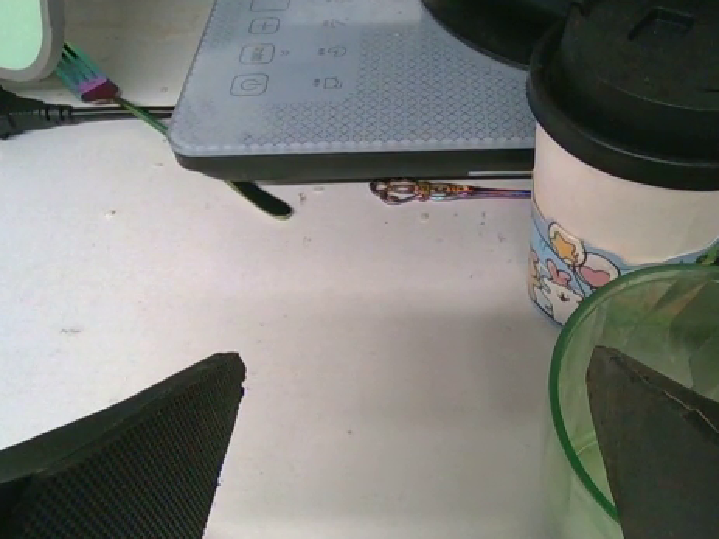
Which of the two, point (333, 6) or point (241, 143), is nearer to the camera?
point (241, 143)

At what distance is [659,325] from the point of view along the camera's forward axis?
6.94 inches

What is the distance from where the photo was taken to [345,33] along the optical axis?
1.074 feet

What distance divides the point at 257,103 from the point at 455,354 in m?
0.151

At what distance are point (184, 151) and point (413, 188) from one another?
11.2 cm

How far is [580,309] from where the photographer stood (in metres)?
0.163

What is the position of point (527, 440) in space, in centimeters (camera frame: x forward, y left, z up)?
(22.9, -6.5, -6.6)

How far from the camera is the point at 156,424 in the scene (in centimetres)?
10.6

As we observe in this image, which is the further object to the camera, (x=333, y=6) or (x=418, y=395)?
(x=333, y=6)

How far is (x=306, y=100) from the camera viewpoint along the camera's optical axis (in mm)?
295

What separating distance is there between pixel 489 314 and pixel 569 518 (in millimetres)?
105

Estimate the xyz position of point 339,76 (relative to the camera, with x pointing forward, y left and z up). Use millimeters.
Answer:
(304, 9, 94)

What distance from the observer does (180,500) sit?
0.116m

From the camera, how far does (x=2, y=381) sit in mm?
269

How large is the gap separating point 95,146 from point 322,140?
0.161 meters

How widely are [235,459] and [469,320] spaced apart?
0.369 feet

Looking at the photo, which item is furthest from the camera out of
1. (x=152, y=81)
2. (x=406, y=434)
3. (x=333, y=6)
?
(x=152, y=81)

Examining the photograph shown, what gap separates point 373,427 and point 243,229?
0.416 feet

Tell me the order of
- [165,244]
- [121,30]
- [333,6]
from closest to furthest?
[165,244] → [333,6] → [121,30]

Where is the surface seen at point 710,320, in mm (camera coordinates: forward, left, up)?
(173, -105, -15)

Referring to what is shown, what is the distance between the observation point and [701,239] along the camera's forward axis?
190 mm

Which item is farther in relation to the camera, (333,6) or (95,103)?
(95,103)

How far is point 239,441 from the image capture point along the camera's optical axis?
0.790ft
